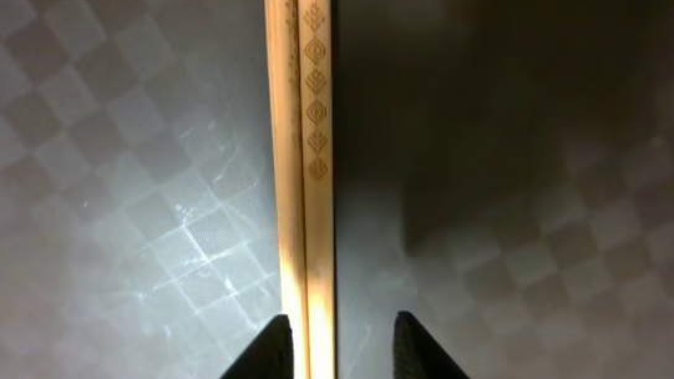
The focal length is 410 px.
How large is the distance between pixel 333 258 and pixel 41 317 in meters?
0.093

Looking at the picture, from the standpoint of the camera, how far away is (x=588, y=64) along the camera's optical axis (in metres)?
0.101

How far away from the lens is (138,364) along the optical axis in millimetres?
126

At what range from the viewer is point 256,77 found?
0.338ft

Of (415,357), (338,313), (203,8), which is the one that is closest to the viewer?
(415,357)

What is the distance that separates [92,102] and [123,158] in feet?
0.053

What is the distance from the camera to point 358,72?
4.04 inches

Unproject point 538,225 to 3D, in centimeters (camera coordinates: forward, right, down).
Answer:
(11.2, 5.6, 1.0)

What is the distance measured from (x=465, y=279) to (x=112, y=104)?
0.108 meters

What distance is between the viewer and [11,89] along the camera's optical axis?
0.343 feet

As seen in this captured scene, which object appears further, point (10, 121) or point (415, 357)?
point (10, 121)

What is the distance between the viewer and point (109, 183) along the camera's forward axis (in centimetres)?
11.1

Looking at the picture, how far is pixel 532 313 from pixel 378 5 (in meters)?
0.097

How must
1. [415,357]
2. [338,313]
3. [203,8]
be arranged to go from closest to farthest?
[415,357] → [203,8] → [338,313]

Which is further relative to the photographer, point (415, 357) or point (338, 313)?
point (338, 313)

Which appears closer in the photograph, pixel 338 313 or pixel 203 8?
pixel 203 8

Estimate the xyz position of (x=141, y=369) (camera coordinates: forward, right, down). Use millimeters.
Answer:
(126, -62, 58)

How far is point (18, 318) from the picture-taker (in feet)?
0.401

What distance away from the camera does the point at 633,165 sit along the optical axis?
0.353 ft

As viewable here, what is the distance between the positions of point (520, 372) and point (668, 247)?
0.056 metres

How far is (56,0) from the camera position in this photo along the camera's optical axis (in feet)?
0.324

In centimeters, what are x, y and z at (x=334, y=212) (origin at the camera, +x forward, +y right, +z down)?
(11.2, -0.1, 0.6)

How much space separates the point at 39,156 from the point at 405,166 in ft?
0.327
